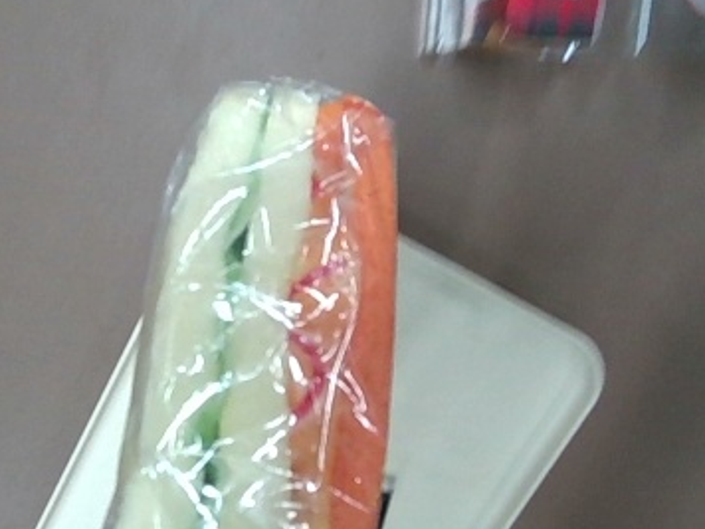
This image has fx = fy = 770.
### Range to pixel (32, 117) (inches)?
16.9

### Range to pixel (698, 480) (inches)?
19.6

### Range to pixel (197, 424) (inches)?
5.2

### Range to pixel (264, 280) (inches)?
5.8

